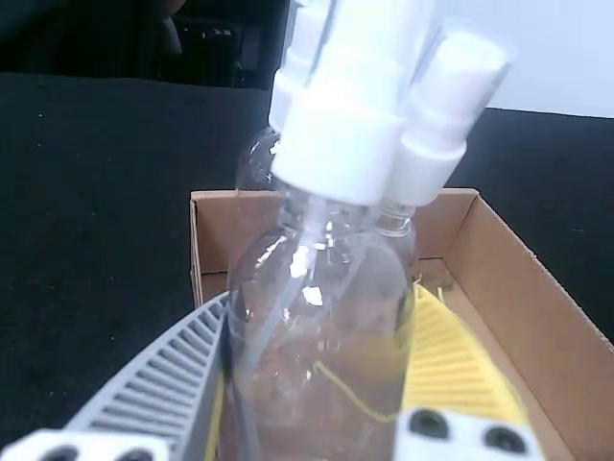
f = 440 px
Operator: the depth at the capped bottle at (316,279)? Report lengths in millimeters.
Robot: Around 91 millimeters.
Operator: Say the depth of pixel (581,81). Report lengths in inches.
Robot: 29.9 inches or so.
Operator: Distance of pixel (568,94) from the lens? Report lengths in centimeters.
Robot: It's 78.4 centimeters away.
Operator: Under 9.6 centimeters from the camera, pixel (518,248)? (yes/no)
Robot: No.
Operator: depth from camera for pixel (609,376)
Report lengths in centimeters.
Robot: Roughly 17.3 centimeters.
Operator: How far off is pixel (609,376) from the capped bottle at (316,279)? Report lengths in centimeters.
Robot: Somewhere around 15.4 centimeters.
